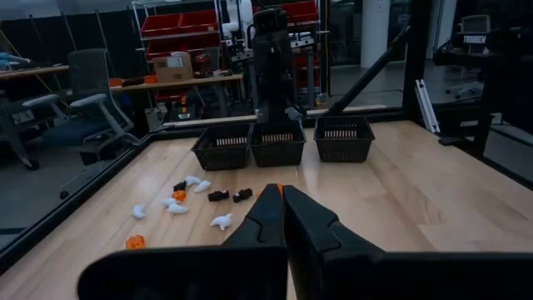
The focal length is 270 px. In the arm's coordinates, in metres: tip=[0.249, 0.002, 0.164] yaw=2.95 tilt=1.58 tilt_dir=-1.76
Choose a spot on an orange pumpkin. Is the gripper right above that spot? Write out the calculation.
Orange pumpkin: at (136, 242)
Where the gripper would land: below the image
Error right in the image ≈ -0.201 m
Error up in the image ≈ 0.198 m
Image right, in the arm's axes = (cos(yaw), sin(yaw)) = (cos(2.95), sin(2.95)) = (-0.982, 0.190)
Image up, in the arm's axes = (-sin(yaw), cos(yaw)) = (-0.190, -0.982)
Move = error right × image right + error up × image up = -0.201 × (-0.982, 0.190) + 0.198 × (-0.190, -0.982) = (0.160, -0.233) m
Target = tip + move = (0.249, 0.002) + (0.160, -0.233) = (0.409, -0.231) m
Length of the move = √(0.160² + (-0.233)²) = 0.283 m
Lined up (within 0.02 m)? 0.283 ≥ 0.02, so no
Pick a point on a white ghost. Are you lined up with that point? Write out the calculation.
White ghost: at (222, 221)
Where the gripper would land: below the image
Error right in the image ≈ -0.091 m
Error up in the image ≈ 0.232 m
Image right, in the arm's axes = (cos(yaw), sin(yaw)) = (cos(2.95), sin(2.95)) = (-0.982, 0.190)
Image up, in the arm's axes = (-sin(yaw), cos(yaw)) = (-0.190, -0.982)
Move = error right × image right + error up × image up = -0.091 × (-0.982, 0.190) + 0.232 × (-0.190, -0.982) = (0.045, -0.245) m
Target = tip + move = (0.249, 0.002) + (0.045, -0.245) = (0.294, -0.243) m
Length of the move = √(0.045² + (-0.245)²) = 0.249 m
Lined up (within 0.02 m)? 0.249 ≥ 0.02, so no
